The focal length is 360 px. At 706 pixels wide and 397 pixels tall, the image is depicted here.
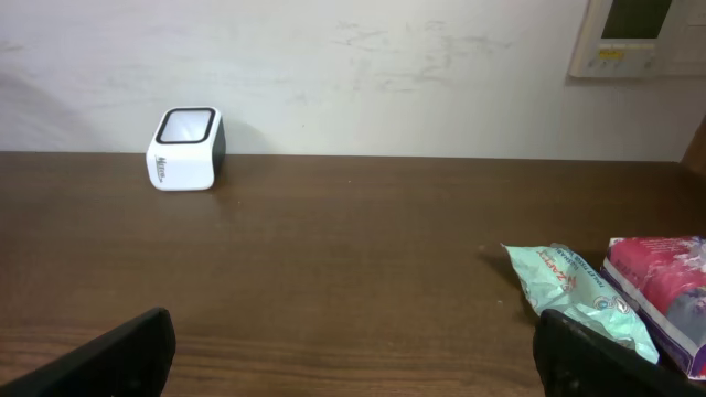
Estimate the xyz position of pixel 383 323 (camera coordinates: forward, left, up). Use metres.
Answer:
(0.311, -0.029, -0.110)

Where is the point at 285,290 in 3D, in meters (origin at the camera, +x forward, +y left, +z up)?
(0.345, 0.062, -0.090)

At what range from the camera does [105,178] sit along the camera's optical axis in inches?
21.75

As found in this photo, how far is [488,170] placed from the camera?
58.4cm

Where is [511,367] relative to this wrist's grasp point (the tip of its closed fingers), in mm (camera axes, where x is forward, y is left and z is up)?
(179, -125, -97)

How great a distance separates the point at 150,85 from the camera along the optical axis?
581 millimetres

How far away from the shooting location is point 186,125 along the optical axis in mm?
529

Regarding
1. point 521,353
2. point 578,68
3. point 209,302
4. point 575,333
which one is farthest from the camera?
point 578,68

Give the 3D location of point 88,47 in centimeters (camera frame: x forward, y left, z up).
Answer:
(55.4, 40.8, 23.4)

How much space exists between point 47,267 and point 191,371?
22.7cm

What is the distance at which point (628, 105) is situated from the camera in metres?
0.579

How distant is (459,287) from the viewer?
0.350m

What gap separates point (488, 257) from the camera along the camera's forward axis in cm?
39.0

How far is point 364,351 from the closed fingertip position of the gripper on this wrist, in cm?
21.2

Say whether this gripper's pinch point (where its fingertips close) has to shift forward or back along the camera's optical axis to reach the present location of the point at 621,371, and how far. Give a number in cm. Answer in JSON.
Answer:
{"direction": "back", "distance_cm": 3.0}

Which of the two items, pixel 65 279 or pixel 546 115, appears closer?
pixel 65 279

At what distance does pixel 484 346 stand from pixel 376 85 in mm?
420

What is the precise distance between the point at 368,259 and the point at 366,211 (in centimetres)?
10.0

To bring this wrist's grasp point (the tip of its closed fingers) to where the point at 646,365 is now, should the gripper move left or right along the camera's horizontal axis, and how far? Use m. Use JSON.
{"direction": "right", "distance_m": 0.054}

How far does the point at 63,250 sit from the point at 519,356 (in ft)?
1.546

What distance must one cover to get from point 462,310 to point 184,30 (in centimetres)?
54.6

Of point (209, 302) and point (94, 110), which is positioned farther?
point (94, 110)

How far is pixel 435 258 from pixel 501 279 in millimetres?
69

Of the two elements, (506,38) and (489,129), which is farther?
(489,129)

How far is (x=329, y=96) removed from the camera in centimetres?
58.5

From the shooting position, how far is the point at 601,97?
57.4 cm

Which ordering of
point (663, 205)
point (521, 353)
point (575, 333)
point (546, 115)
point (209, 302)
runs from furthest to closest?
1. point (546, 115)
2. point (663, 205)
3. point (209, 302)
4. point (521, 353)
5. point (575, 333)
